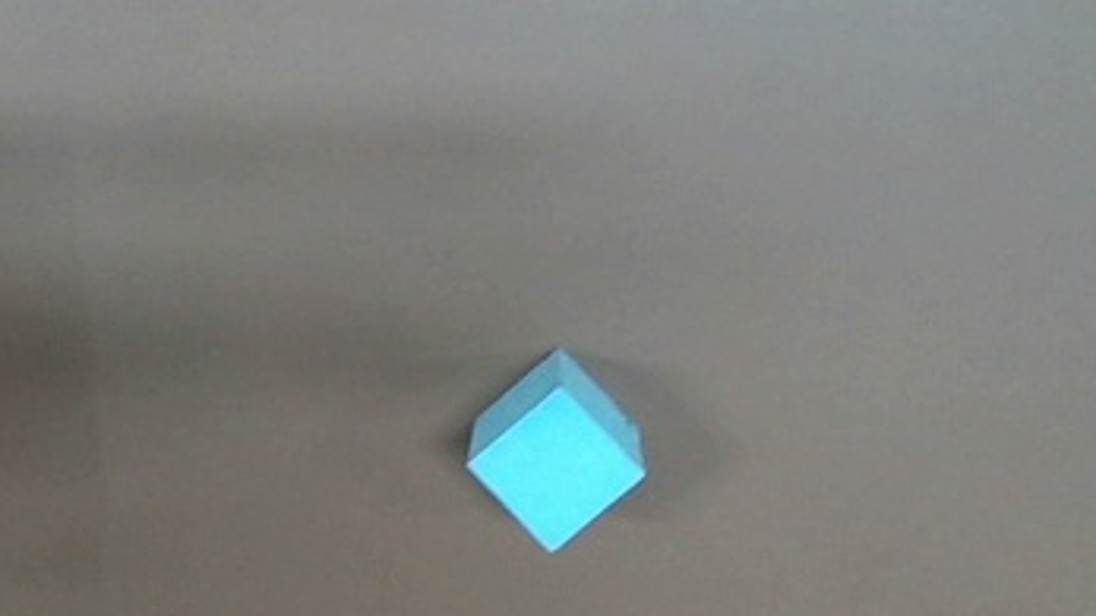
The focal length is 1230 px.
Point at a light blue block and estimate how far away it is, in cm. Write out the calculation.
Pixel: (557, 453)
Opposite edges: (506, 395), (605, 506)
Size in pixels = √((605 − 506)² + (506 − 395)²) = 149 px
Actual size ≈ 6.9 cm
Distance = focal length × actual size ÷ size in pixels = 1230 × 6.9 ÷ 149 = 57.0 cm
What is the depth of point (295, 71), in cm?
59.0
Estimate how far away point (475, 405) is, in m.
0.620
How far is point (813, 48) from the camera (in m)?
0.569
